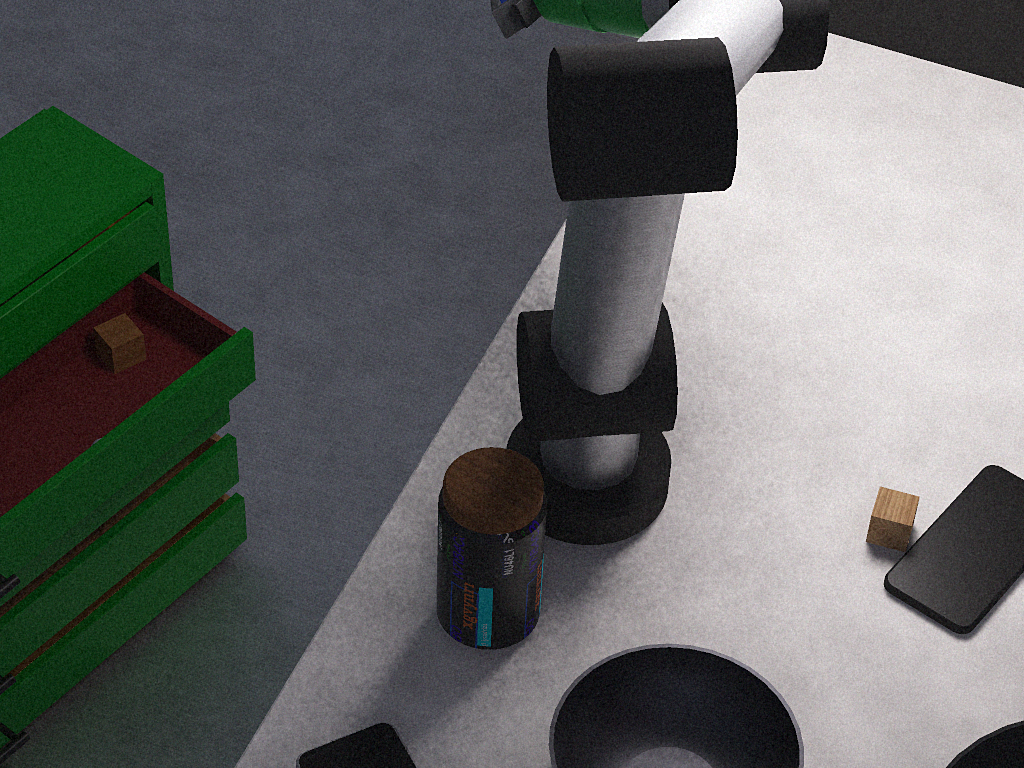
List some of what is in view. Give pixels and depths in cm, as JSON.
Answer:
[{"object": "jar", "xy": [490, 548], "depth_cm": 164.9}, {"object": "block", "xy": [892, 519], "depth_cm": 178.9}]

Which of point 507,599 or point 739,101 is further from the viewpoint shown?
point 739,101

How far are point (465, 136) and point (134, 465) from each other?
3.195 feet

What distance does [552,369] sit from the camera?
170.4 cm

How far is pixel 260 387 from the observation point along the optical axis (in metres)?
3.02

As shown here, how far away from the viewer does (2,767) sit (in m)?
2.64

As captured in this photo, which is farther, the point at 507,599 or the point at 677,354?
the point at 677,354

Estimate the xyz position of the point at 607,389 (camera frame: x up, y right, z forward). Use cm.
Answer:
(-0.4, 6.4, 170.6)

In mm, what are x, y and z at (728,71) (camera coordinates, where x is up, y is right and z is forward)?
(180, 125, 1463)

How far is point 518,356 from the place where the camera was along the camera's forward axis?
1.78 meters

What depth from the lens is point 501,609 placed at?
5.567ft

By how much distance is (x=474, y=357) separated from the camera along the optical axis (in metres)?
3.07

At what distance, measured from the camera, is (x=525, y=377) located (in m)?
1.75

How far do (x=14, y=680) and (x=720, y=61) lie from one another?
1.32 metres

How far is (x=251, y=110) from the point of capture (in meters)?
3.37

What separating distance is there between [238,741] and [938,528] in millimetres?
1083

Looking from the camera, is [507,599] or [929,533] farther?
[929,533]

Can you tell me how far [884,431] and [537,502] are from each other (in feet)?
1.16
